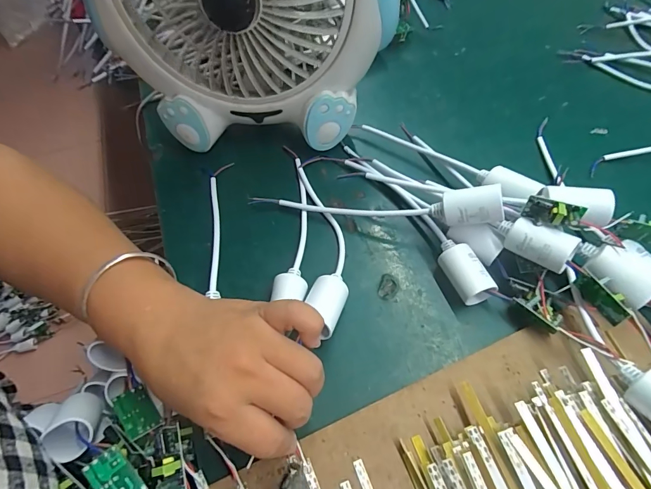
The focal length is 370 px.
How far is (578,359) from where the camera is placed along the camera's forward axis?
0.877 ft

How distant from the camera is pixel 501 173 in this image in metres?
0.311

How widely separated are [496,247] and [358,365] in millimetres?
143

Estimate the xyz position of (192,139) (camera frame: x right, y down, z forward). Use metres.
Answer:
(-0.135, -0.107, 0.378)

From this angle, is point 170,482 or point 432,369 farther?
point 432,369

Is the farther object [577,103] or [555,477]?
[577,103]

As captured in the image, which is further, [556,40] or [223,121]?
[556,40]

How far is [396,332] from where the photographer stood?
0.289 meters

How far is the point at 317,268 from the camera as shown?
0.306m

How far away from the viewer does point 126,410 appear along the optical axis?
23.9 centimetres

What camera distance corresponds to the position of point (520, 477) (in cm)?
21.3

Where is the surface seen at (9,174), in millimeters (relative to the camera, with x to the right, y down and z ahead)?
(-219, -49, 258)

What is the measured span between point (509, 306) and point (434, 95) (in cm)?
25.4

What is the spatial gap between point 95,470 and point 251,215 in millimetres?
218

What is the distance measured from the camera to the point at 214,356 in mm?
204

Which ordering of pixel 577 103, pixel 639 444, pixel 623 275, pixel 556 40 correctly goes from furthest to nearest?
pixel 556 40 → pixel 577 103 → pixel 623 275 → pixel 639 444

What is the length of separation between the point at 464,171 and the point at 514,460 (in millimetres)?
230

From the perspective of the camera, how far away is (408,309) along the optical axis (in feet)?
0.976

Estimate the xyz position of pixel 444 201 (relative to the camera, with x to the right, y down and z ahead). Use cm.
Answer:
(9.3, -3.3, 29.1)

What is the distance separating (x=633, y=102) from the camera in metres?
0.408

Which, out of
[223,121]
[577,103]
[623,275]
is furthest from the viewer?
[577,103]

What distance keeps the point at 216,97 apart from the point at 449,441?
13.40 inches

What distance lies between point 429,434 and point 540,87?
0.402m
